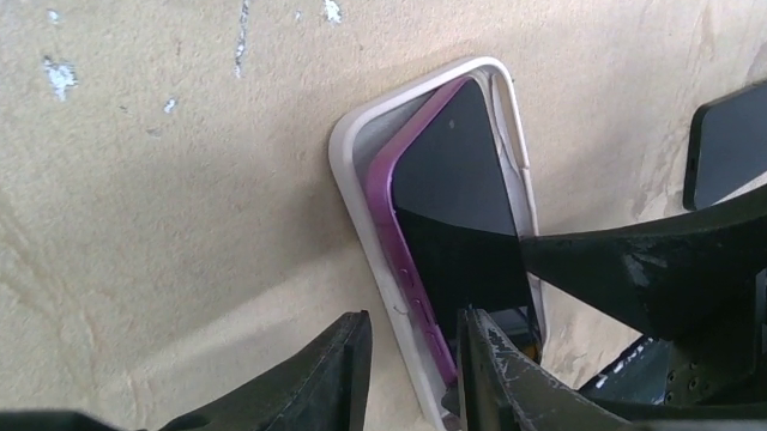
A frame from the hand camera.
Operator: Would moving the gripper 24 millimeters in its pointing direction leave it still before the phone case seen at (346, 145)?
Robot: yes
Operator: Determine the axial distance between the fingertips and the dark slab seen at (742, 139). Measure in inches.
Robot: approximately 8.0 inches
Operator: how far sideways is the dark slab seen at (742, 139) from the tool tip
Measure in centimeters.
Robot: 21.5 centimeters right
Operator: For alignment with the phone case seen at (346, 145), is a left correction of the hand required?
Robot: yes
